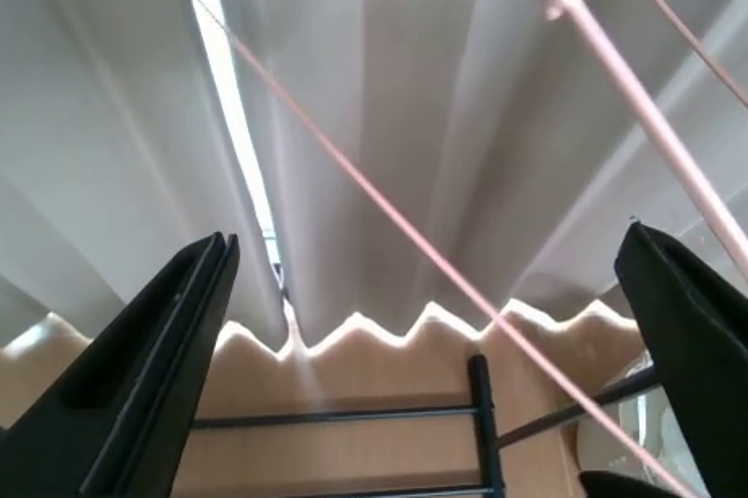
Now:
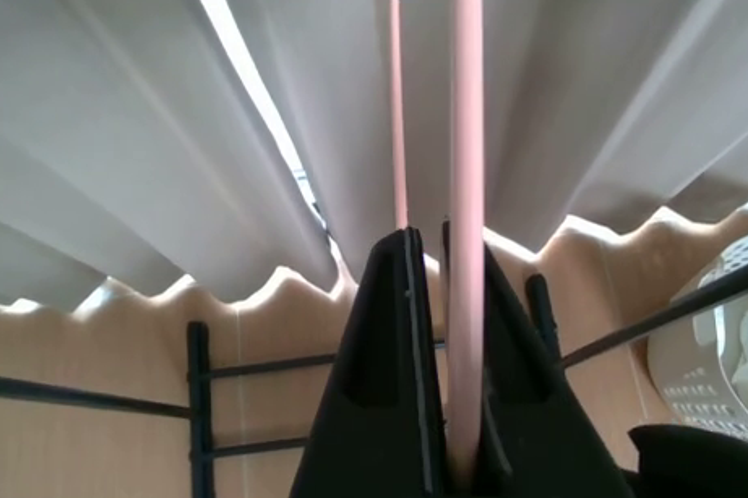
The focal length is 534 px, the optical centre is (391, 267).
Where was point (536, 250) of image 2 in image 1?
[479, 329]
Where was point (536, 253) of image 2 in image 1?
[479, 332]
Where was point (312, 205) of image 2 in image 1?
[274, 264]
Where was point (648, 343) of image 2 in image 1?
[578, 429]
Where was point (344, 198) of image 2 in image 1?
[308, 262]
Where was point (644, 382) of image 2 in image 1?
[572, 466]
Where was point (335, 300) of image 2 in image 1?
[281, 361]
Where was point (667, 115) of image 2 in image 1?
[603, 219]
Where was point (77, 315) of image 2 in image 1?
[8, 351]
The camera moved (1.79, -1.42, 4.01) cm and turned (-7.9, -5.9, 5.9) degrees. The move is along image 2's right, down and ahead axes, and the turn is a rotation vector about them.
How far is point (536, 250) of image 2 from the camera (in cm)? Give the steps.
In image 1: (479, 329)
Lens distortion: small
Corrected for the turn = (479, 329) rotated by (7.9, 5.9, -5.9) degrees = (538, 243)
Shift in y = 243 - 250 = -7 px, too small to triangulate
Depth by eye ≈ 115.2 cm
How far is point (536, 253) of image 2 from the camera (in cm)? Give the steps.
In image 1: (479, 332)
Lens distortion: small
Corrected for the turn = (479, 332) rotated by (7.9, 5.9, -5.9) degrees = (538, 246)
Shift in y = 246 - 253 = -7 px, too small to triangulate
Depth by eye ≈ 117.3 cm
